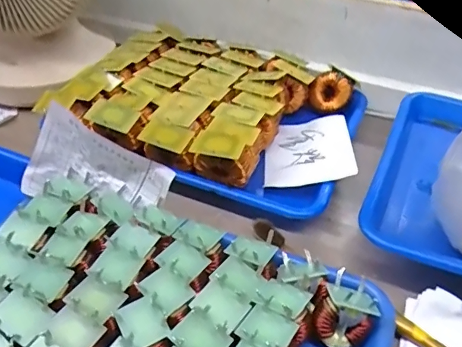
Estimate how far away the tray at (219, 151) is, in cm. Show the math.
Endpoints: (45, 92), (333, 191)
Real span ~ 35.1 cm
Span in pixels = sqrt((333 - 45)**2 + (191 - 92)**2) = 305 px
Focal length ~ 450 px
Distance from the camera = focal length * real span / span in pixels = 450 * 35.1 / 305 = 51.8 cm
